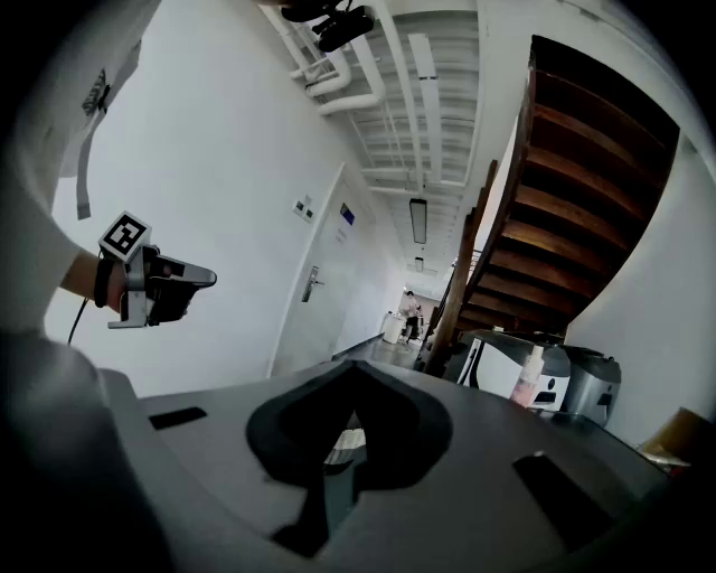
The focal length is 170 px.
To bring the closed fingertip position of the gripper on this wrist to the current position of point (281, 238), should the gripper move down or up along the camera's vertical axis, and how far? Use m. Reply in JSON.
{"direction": "up", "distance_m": 0.332}

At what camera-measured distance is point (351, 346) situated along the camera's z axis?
9.067ft

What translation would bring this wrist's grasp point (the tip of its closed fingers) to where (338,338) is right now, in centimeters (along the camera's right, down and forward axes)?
(-27.8, 75.3, 212.9)

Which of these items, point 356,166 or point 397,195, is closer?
point 356,166

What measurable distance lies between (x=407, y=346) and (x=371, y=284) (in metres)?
2.411

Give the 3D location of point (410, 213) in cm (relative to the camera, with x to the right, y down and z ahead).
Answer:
(83.5, -110.1, 258.2)

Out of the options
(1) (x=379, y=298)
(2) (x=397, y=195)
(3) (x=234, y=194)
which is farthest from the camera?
(1) (x=379, y=298)

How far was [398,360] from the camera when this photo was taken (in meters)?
2.998

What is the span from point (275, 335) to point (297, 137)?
57.08 inches

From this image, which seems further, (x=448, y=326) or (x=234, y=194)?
(x=448, y=326)

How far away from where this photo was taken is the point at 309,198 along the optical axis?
1160 mm

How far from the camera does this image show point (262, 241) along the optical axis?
36.66 inches

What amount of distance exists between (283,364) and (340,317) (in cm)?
93.1

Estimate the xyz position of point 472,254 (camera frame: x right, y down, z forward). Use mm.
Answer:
(1281, -290, 1672)

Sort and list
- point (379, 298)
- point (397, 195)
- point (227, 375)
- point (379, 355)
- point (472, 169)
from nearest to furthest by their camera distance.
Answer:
point (227, 375)
point (472, 169)
point (397, 195)
point (379, 355)
point (379, 298)

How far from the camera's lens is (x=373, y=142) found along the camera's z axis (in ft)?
4.781

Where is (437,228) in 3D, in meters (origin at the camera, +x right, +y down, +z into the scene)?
(1.381, -0.901, 2.713)

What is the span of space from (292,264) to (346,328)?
4.776 feet

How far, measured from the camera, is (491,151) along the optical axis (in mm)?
867

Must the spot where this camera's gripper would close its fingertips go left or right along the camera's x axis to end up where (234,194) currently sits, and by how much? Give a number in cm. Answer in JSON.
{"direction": "left", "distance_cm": 63.9}

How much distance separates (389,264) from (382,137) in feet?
7.982

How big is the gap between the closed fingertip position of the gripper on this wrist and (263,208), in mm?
1064

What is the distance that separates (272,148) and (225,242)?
61.3 cm

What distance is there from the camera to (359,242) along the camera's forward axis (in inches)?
81.06

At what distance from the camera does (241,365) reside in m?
0.959

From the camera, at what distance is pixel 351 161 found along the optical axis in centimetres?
146.2

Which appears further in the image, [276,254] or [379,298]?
[379,298]
